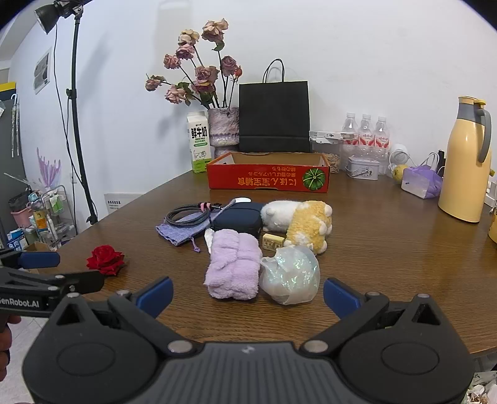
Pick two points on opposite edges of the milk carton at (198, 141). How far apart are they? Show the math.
Real size ≈ 7.3 cm
Endpoints: (189, 142), (209, 140)
Apparent size = √((209 − 189)² + (142 − 140)²) = 20 px
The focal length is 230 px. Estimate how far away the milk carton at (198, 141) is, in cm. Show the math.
Distance = focal length × real size ÷ apparent size = 230 × 7.3 ÷ 20 = 84.0 cm
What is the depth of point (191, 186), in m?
0.674
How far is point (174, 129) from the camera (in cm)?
97.7
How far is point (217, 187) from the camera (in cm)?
63.1
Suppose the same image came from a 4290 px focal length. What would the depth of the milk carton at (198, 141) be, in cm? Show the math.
Distance = focal length × real size ÷ apparent size = 4290 × 7.3 ÷ 20 = 1565.8 cm
